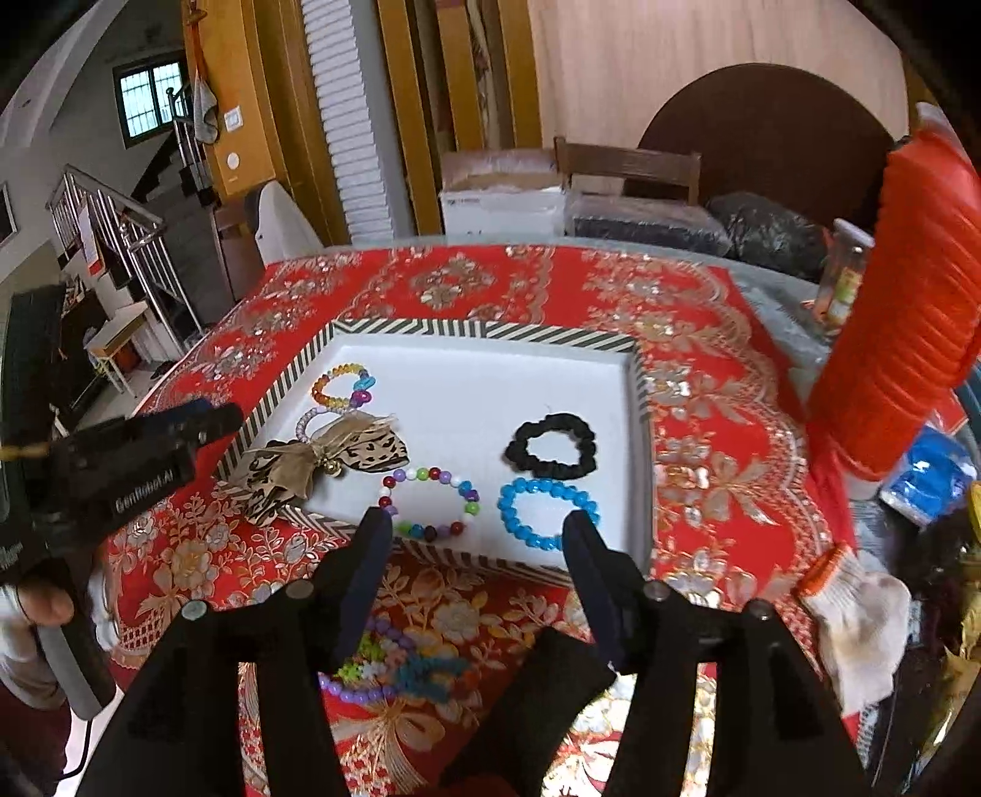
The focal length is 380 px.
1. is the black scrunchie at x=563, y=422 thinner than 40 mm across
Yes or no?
no
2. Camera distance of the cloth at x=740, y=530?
214 mm
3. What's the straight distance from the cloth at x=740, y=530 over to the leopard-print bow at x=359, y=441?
298 mm
